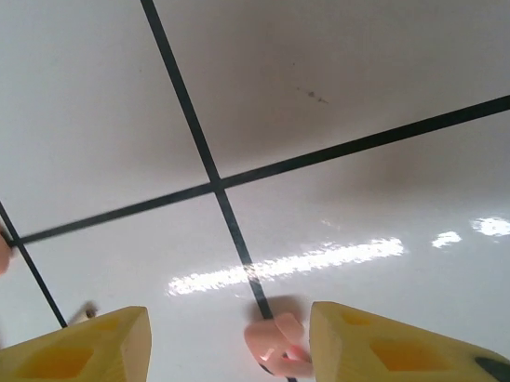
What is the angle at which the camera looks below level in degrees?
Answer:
68
